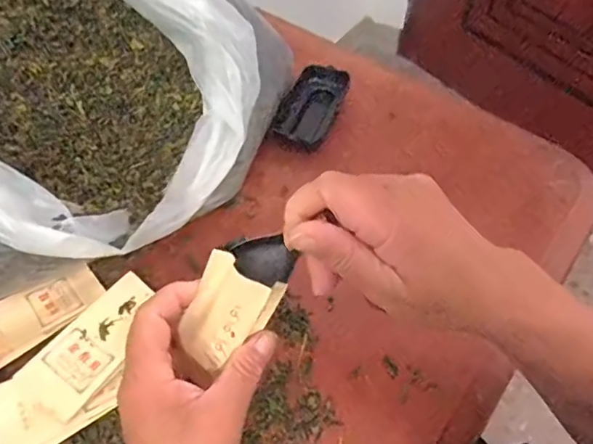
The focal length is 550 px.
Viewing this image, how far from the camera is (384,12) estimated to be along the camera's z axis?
5.212 ft

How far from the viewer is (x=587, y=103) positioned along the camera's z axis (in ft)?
4.47

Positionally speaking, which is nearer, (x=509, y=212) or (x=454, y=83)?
(x=509, y=212)

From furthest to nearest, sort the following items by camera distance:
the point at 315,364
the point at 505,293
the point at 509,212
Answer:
the point at 509,212
the point at 315,364
the point at 505,293

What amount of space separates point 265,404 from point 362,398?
7.1 cm

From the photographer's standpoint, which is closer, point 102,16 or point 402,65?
point 102,16

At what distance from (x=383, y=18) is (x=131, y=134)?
4.247 ft

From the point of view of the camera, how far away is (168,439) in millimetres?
303

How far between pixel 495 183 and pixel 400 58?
1240mm

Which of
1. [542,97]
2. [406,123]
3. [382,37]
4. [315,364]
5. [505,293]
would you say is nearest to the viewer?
[505,293]

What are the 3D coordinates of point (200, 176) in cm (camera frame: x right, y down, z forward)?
(-7.7, -3.6, 44.1)

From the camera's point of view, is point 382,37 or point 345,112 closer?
point 345,112

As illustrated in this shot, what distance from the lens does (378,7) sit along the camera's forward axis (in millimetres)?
1608

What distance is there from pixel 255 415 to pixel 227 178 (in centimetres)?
18.7

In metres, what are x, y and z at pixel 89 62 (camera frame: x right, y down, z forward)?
(-0.196, -0.151, 0.518)

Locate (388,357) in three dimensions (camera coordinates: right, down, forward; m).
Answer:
(0.070, 0.103, 0.417)

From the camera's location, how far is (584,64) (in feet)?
4.16

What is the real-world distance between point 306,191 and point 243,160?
20.3cm

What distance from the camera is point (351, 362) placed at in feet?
1.36

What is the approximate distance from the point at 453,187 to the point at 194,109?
0.25 metres

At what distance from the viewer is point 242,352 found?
33.3cm

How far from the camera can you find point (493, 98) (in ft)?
5.10

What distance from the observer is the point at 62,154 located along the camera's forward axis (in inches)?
18.65
